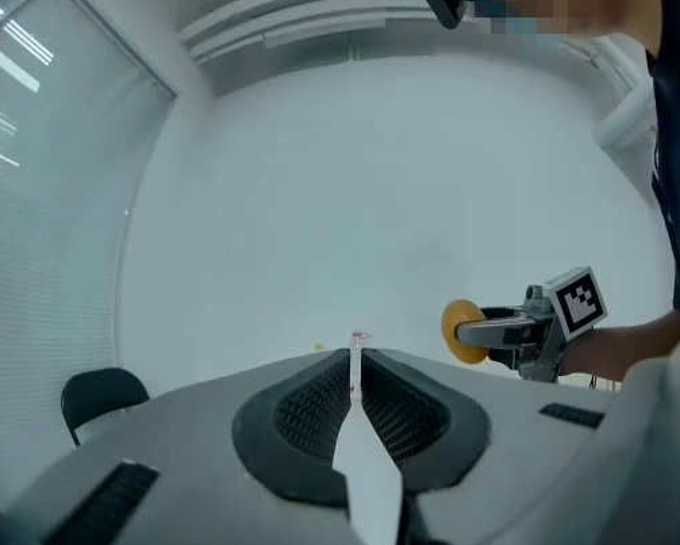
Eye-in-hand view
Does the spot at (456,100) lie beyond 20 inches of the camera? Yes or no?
Yes
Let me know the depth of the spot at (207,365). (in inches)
36.7
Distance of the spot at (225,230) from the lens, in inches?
39.6
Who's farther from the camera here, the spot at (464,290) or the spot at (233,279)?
spot at (233,279)
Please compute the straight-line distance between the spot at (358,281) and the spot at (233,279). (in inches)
24.4
